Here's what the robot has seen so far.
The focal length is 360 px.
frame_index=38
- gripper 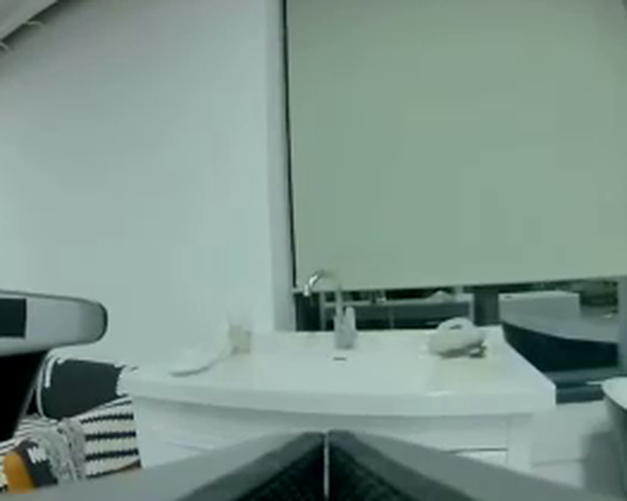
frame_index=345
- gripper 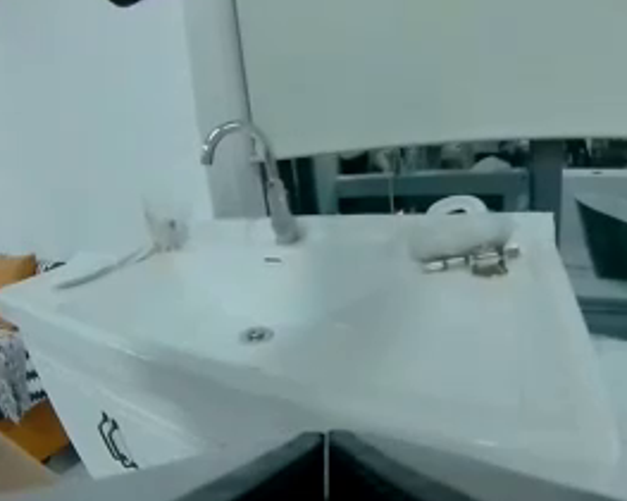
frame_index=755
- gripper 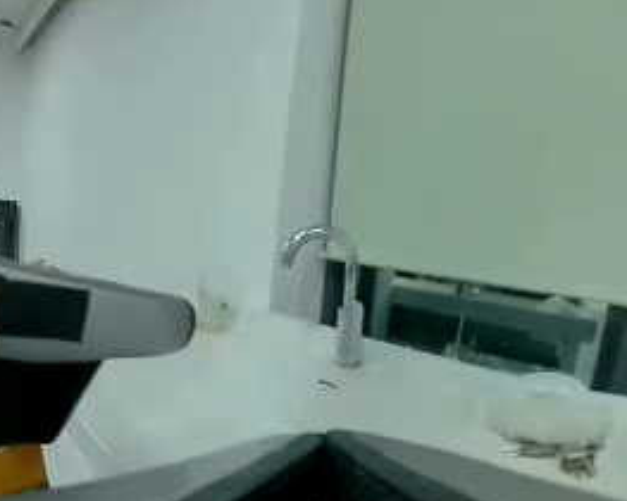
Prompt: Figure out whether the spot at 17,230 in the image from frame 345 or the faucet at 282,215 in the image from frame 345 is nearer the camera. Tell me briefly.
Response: The faucet at 282,215 in the image from frame 345 sits closer.

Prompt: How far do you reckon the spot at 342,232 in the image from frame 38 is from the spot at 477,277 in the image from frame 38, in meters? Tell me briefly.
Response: Estimated: 0.54 meters.

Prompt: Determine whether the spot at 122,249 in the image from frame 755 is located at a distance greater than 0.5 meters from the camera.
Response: yes

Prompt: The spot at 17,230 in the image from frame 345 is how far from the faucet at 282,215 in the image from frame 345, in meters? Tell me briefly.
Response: Roughly 1.88 meters.

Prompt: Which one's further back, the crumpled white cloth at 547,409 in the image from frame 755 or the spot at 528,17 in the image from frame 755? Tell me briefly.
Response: My answer is the spot at 528,17 in the image from frame 755.

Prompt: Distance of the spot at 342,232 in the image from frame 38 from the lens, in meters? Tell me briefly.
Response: 1.38 meters, roughly.

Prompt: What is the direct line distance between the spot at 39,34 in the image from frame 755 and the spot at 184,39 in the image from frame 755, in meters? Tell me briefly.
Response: I get 2.85 meters.

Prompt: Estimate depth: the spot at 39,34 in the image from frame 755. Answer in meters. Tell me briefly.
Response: I'd estimate 2.58 meters.

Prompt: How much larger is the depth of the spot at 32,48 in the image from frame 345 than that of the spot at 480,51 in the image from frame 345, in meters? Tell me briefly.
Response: By about 0.51 meters.

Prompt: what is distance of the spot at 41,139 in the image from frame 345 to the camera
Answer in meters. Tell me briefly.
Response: That's 1.29 meters.

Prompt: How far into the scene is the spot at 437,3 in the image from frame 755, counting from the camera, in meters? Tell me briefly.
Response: Somewhere near 0.77 meters.

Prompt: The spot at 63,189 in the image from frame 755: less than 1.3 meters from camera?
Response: no

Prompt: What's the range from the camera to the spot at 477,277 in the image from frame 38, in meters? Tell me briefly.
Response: 1.24 meters or so.

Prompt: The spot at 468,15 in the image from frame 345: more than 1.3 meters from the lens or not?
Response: no

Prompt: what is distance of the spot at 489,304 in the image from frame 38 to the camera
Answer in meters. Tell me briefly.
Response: The spot at 489,304 in the image from frame 38 sits about 1.26 meters away.

